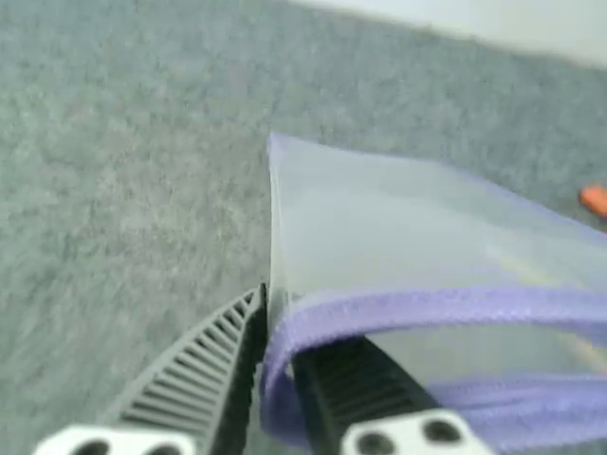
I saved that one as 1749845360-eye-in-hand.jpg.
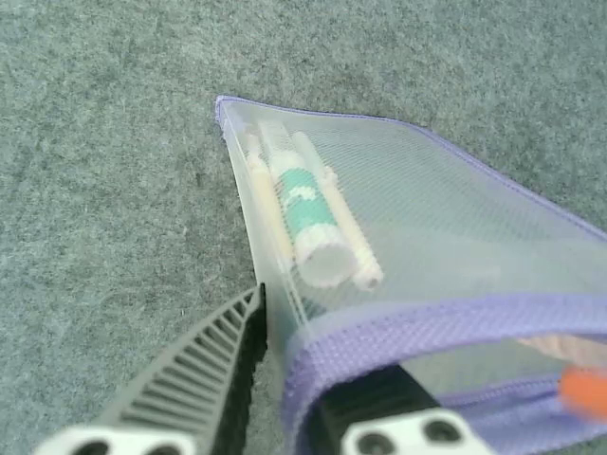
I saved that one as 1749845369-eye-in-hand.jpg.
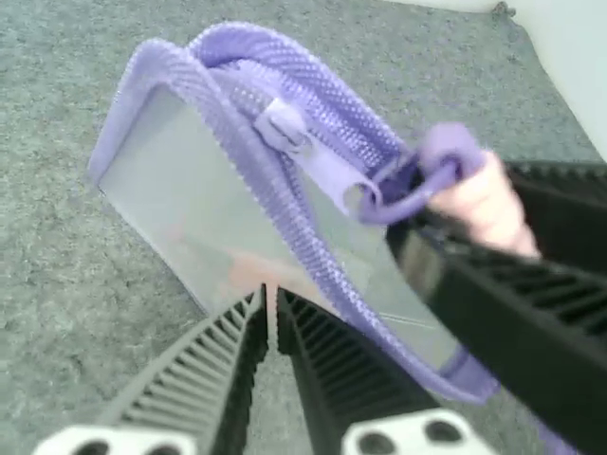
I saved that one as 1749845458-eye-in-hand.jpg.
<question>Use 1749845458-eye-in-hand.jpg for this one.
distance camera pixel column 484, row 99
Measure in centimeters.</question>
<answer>56.0</answer>
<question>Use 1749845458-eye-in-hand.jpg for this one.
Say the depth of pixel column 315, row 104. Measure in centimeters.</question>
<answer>11.2</answer>
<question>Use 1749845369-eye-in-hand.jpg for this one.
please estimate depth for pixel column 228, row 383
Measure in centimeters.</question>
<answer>9.1</answer>
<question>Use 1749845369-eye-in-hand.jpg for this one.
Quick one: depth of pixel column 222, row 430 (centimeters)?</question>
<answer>8.1</answer>
